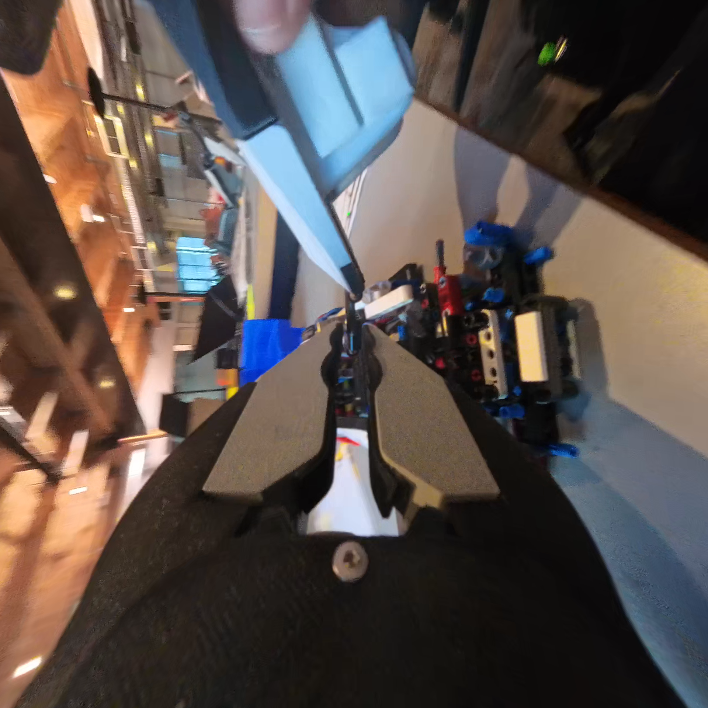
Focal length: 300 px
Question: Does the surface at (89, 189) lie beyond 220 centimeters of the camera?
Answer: Yes

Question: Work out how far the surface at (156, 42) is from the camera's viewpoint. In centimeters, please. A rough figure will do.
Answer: Depth: 452 centimeters.

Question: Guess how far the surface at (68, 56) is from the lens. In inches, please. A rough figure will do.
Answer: About 165 inches.

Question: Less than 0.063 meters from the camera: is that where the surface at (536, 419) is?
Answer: No

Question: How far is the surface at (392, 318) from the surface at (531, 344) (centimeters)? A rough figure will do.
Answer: Around 9 centimeters, point to point.

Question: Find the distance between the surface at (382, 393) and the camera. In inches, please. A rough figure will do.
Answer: Maybe 4 inches.

